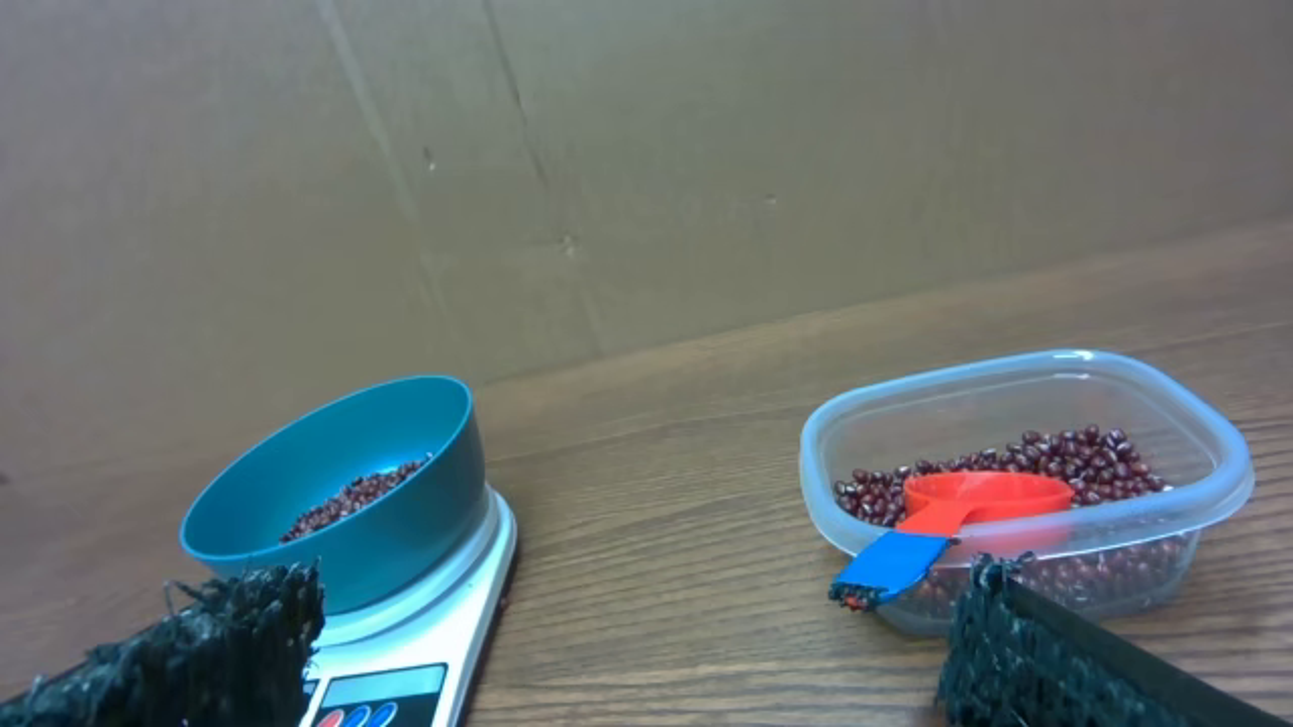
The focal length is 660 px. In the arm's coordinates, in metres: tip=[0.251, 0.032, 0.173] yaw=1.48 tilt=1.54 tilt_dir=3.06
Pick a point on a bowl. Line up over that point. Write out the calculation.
Bowl: pixel (407, 421)
Where the gripper would land: below the image
Gap right in the image ≈ -0.200 m
Gap up in the image ≈ 0.312 m
Image right, in the arm's axes = (cos(yaw), sin(yaw)) = (cos(1.48), sin(1.48)) = (0.091, 0.996)
Image up, in the arm's axes = (-sin(yaw), cos(yaw)) = (-0.996, 0.091)
Move = gap right * image right + gap up * image up = -0.200 * (0.091, 0.996) + 0.312 * (-0.996, 0.091) = (-0.329, -0.171) m
Target = tip + move = (0.251, 0.032) + (-0.329, -0.171) = (-0.078, -0.139) m
Length of the move = sqrt((-0.329)^2 + (-0.171)^2) = 0.371 m
Lined up already (within 0.02 m)? 0.371 >= 0.02, so no
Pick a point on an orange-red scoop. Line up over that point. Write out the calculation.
Orange-red scoop: pixel (962, 505)
Where the gripper would land: below the image
Gap right in the image ≈ 0.094 m
Gap up in the image ≈ 0.134 m
Image right, in the arm's axes = (cos(yaw), sin(yaw)) = (cos(1.48), sin(1.48)) = (0.091, 0.996)
Image up, in the arm's axes = (-sin(yaw), cos(yaw)) = (-0.996, 0.091)
Move = gap right * image right + gap up * image up = 0.094 * (0.091, 0.996) + 0.134 * (-0.996, 0.091) = (-0.125, 0.106) m
Target = tip + move = (0.251, 0.032) + (-0.125, 0.106) = (0.126, 0.138) m
Length of the move = sqrt((-0.125)^2 + 0.106^2) = 0.164 m
Lined up already (within 0.02 m)? 0.164 >= 0.02, so no
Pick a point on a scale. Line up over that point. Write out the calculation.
Scale: pixel (401, 647)
Where the gripper would land: below the image
Gap right in the image ≈ -0.177 m
Gap up in the image ≈ 0.165 m
Image right, in the arm's axes = (cos(yaw), sin(yaw)) = (cos(1.48), sin(1.48)) = (0.091, 0.996)
Image up, in the arm's axes = (-sin(yaw), cos(yaw)) = (-0.996, 0.091)
Move = gap right * image right + gap up * image up = -0.177 * (0.091, 0.996) + 0.165 * (-0.996, 0.091) = (-0.180, -0.161) m
Target = tip + move = (0.251, 0.032) + (-0.180, -0.161) = (0.071, -0.129) m
Length of the move = sqrt((-0.180)^2 + (-0.161)^2) = 0.241 m
Lined up already (within 0.02 m)? 0.241 >= 0.02, so no
